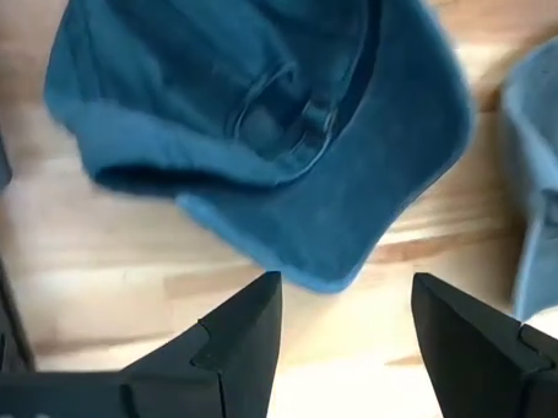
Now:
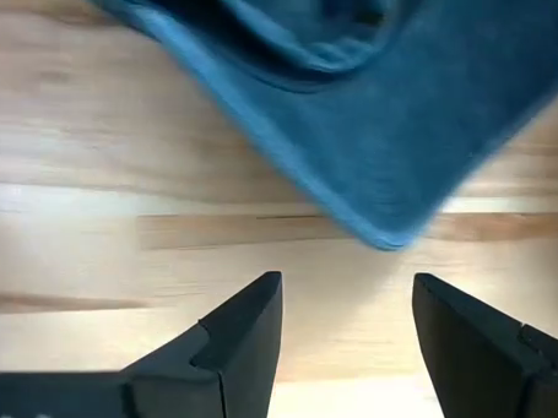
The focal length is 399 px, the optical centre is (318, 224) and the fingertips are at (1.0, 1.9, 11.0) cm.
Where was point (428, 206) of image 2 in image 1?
[363, 254]
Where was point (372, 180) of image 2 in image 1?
[322, 246]
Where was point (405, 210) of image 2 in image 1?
[347, 261]
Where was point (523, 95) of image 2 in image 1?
[425, 166]
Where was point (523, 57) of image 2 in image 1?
[423, 144]
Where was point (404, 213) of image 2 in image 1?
[346, 264]
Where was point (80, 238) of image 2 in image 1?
[124, 297]
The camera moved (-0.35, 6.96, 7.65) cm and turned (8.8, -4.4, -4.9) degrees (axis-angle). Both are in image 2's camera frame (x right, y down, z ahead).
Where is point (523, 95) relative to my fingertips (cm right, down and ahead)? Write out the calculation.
Same point in image 1: (425, 166)
Lens distortion: small
Without the rotation = (425, 166) rotated by (-8.8, 4.4, 4.9) degrees = (460, 238)
Shift in y = 238 - 95 = 143 px
Pixels from centre = 238 - 224 = 14 px
Depth = (focal length · move down - pixels from centre · move ahead) / shift = (399 · 6.96 - 14 · 7.65) / 143 = (2777.04 - 107.1) / 143 = 2669.94 / 143 = 18.7 cm
Right of the camera ≈ 9.7 cm
Down from the camera ≈ -6.2 cm
Offset = (right, down, depth) - fingertips = (9.7, -6.2, 18.7) - (1.0, 1.9, 11.0) = (8.7, -8.1, 7.7) cm
If I closed now, would that point be between the fingertips? no
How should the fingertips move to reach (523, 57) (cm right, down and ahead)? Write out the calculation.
Same point in image 1: (423, 144)
Lens distortion: small
Without the rotation = (423, 144) rotated by (-8.8, 4.4, 4.9) degrees = (458, 216)
Shift in y = 216 - 57 = 159 px
Pixels from centre = 216 - 224 = -8 px
Depth = (focal length · move down - pixels from centre · move ahead) / shift = (399 · 6.96 - (-8) · 7.65) / 159 = (2777.04 - (-61.2)) / 159 = 2838.24 / 159 = 17.9 cm
Right of the camera = (x - centre x) · depth / focal length = (523 - 318) · 17.9 / 399 = 9.2 cm
Down from the camera = (y - centre y) · depth / focal length = (57 - 224) · 17.9 / 399 = -7.5 cm
Offset = (right, down, depth) - fingertips = (9.2, -7.5, 17.9) - (1.0, 1.9, 11.0) = (8.2, -9.4, 6.9) cm
If I closed now, would that point be between the fingertips? no
